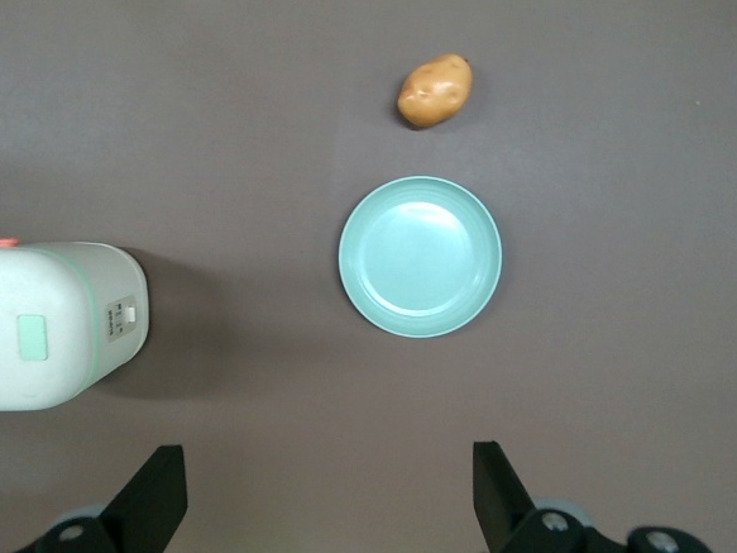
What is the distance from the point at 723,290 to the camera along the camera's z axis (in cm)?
61.7

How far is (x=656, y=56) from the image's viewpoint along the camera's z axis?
584 mm

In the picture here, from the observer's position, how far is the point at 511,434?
0.644 meters

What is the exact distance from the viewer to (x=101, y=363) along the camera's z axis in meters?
0.508

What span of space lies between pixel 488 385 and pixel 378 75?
41.6 cm

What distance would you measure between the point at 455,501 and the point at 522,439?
0.405 feet

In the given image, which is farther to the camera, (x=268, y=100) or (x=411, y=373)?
(x=411, y=373)

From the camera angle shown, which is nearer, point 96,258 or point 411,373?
point 96,258

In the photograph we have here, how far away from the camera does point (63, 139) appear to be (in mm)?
606

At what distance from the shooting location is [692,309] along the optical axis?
0.621 meters

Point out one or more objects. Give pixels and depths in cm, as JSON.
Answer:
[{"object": "cooker", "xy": [44, 327], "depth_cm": 45.3}]

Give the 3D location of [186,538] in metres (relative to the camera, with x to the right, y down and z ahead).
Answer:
(-0.252, 0.362, 0.670)

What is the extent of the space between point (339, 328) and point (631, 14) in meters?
0.523

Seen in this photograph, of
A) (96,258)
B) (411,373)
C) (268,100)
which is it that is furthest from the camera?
(411,373)

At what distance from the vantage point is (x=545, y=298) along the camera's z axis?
62.2 centimetres

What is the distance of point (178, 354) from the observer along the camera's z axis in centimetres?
63.8

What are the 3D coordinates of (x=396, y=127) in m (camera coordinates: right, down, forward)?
(0.034, -0.184, 0.598)

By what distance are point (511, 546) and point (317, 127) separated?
56.9 cm
